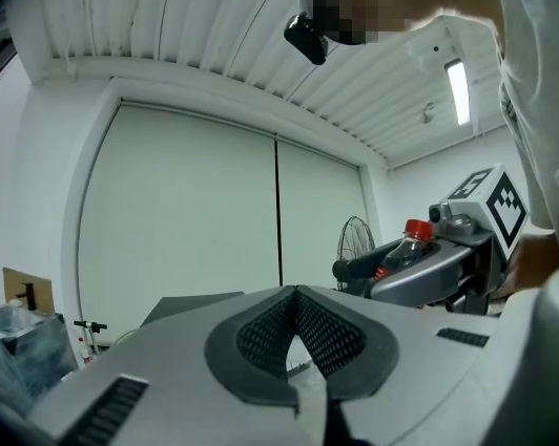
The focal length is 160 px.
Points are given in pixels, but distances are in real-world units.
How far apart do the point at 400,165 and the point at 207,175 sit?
3.101m

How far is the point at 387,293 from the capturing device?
131 millimetres

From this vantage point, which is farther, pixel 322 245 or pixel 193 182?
pixel 322 245

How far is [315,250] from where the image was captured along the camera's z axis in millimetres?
1760

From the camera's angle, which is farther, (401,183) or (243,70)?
(401,183)

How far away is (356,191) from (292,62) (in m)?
1.946

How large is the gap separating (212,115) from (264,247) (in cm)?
138.7

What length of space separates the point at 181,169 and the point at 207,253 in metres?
0.735

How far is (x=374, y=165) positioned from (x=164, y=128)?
2.945m

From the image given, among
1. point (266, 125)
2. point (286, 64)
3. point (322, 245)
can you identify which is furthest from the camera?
point (322, 245)

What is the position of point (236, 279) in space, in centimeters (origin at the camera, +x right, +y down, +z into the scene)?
(-36.7, 48.7, 133.1)

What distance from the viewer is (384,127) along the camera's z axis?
1.751 metres

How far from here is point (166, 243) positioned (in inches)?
43.87

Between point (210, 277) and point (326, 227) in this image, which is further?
point (326, 227)

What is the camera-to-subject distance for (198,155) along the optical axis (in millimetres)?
1285

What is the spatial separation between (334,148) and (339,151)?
12.1cm

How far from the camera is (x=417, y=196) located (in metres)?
2.134

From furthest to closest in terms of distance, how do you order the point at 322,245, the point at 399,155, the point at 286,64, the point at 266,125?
the point at 399,155
the point at 322,245
the point at 266,125
the point at 286,64

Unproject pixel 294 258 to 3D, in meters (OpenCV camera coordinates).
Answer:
(0.153, 0.369, 1.618)

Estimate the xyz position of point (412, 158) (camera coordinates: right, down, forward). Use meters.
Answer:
(2.296, -1.097, 2.079)

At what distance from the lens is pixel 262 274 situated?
1443 mm

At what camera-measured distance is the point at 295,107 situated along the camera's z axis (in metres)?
1.563

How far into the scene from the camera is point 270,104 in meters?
1.408
